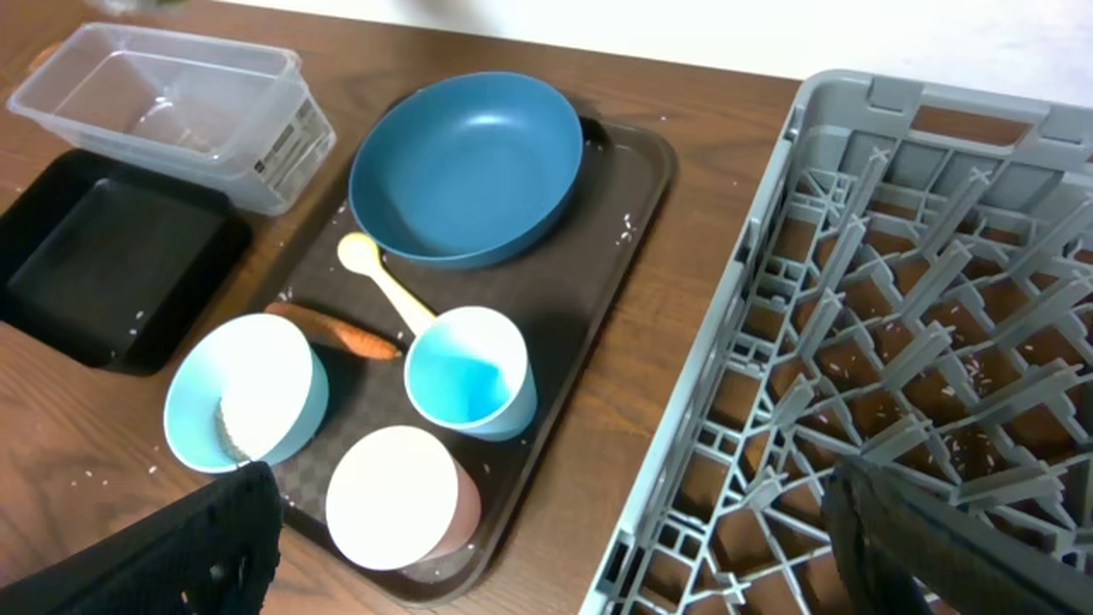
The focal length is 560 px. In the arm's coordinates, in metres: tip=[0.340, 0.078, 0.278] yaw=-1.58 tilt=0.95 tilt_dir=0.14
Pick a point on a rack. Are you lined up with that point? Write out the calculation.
Rack: pixel (888, 344)
Where the gripper would land if lowered vertically: (636, 582)
Error right in the image: about 0.176 m
Error up in the image: about 0.141 m
Image right, in the arm's axes = (cos(yaw), sin(yaw)) = (cos(-1.58), sin(-1.58)) = (-0.009, -1.000)
Image up, in the arm's axes = (-sin(yaw), cos(yaw)) = (1.000, -0.009)
Move = error right * image right + error up * image up = 0.176 * (-0.009, -1.000) + 0.141 * (1.000, -0.009) = (0.139, -0.177) m
New position = tip + move = (0.340, 0.078) + (0.139, -0.177) = (0.479, -0.099) m
Length of the move = sqrt(0.139^2 + (-0.177)^2) = 0.225 m
Lined up (within 0.02 m)? 0.225 >= 0.02, so no
